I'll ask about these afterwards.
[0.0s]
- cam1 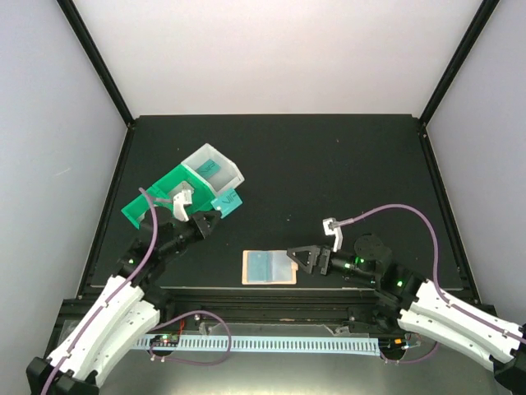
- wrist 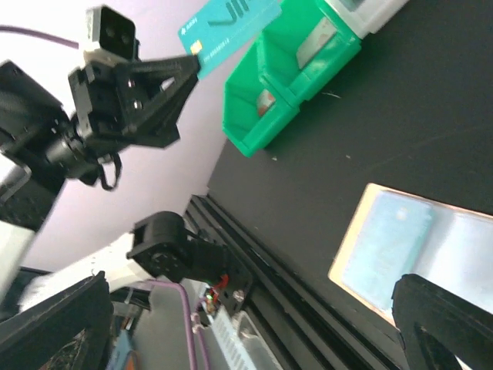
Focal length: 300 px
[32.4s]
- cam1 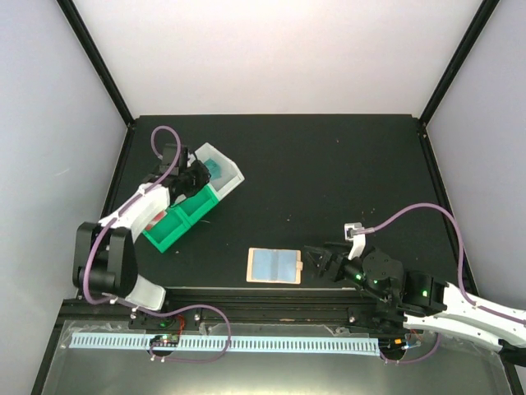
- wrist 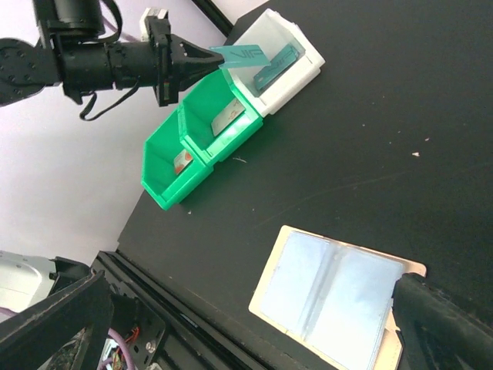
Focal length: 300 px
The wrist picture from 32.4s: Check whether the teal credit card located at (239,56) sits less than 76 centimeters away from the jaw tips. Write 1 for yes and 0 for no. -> 1
